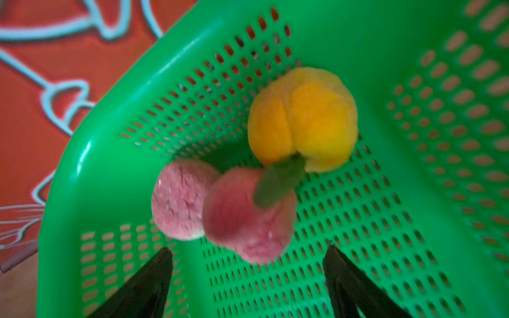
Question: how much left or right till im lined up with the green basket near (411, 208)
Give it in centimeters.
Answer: 10cm right.

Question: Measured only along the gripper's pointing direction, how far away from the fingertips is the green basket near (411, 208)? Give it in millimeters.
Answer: 26mm.

